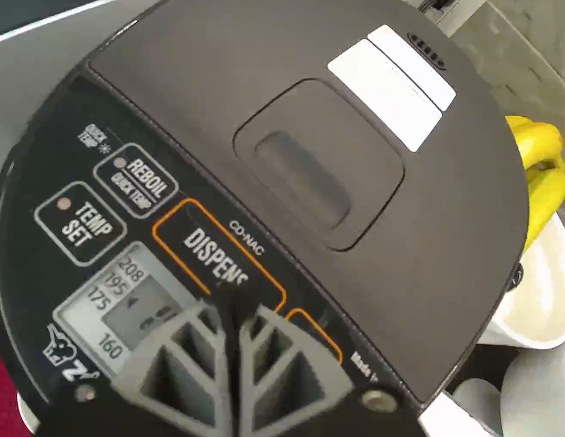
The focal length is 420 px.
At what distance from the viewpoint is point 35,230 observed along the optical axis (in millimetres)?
107

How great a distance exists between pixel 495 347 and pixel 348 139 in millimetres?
605

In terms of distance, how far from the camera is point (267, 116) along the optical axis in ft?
0.50

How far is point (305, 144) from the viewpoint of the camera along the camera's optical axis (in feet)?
0.51

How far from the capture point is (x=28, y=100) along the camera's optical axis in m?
0.29

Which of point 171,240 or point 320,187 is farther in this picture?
point 320,187

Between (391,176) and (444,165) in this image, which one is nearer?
(391,176)

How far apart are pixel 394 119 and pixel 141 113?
0.352ft

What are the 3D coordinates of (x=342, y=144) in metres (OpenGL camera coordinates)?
(0.023, 0.028, -0.162)

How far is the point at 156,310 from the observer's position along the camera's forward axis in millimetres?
113

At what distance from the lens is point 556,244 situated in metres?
0.48

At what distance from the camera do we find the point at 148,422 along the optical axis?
68 millimetres

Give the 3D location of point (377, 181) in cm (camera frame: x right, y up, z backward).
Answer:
(3.7, 1.4, -16.3)

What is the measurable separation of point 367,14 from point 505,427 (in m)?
0.47

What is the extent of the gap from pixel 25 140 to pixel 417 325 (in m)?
0.14

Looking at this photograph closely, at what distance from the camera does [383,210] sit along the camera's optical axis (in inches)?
6.30

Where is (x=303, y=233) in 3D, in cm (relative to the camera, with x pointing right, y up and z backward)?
(0.7, -0.5, -14.0)

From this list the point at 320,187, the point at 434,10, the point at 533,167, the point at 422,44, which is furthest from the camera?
the point at 434,10

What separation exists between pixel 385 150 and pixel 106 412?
0.14 metres

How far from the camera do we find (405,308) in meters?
0.15

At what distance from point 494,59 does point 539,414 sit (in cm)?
38.5

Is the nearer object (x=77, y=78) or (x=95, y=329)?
(x=95, y=329)

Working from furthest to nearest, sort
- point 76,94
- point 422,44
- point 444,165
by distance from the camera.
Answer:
point 422,44 → point 444,165 → point 76,94
